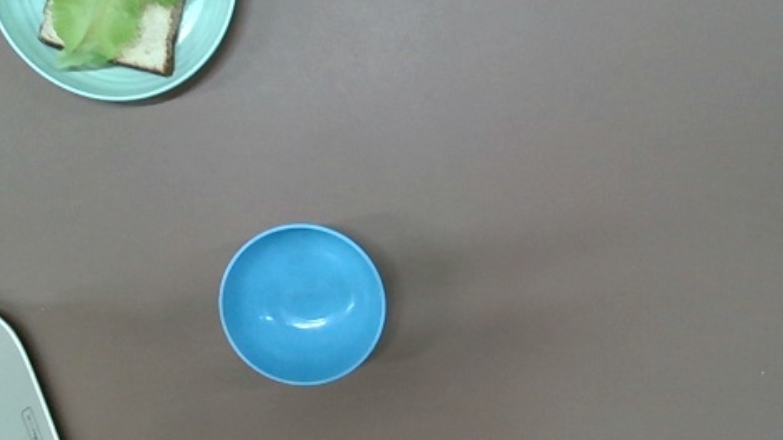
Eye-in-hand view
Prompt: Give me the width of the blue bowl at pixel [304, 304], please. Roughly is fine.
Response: 14 cm

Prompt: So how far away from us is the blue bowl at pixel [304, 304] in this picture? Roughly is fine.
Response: 57 cm

